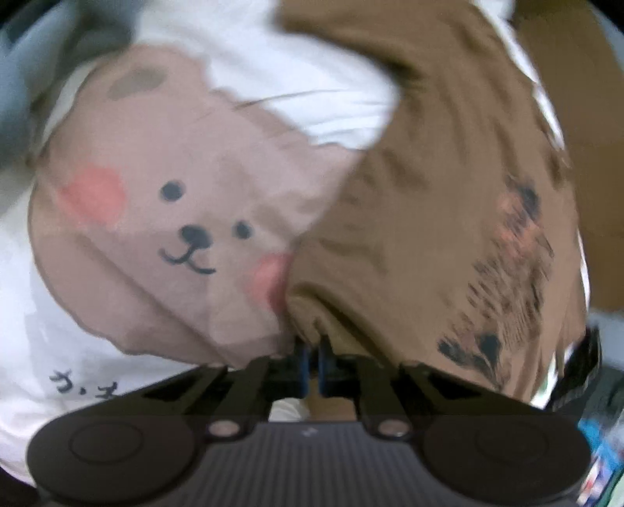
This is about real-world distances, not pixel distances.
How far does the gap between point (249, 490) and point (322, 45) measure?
25.7 centimetres

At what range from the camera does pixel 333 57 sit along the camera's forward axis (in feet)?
0.586

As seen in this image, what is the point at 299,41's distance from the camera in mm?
169

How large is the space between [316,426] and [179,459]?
0.031m

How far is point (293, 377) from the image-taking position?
95 mm

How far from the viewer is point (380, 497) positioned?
0.123 feet

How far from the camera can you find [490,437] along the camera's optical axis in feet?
0.153

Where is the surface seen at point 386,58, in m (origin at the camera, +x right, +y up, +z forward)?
(0.066, 0.183, 0.189)

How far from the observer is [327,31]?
168mm

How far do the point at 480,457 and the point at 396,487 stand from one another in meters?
0.020

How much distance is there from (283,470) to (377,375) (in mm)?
50

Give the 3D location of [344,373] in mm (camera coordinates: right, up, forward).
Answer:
(12, -36, 98)

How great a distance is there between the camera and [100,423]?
0.162 ft

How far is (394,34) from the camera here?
0.599 ft

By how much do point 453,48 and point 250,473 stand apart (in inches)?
14.19

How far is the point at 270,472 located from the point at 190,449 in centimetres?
1.8

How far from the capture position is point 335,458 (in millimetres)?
49

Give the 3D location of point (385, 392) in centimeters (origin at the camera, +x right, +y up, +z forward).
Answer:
(2.2, -3.5, 7.6)
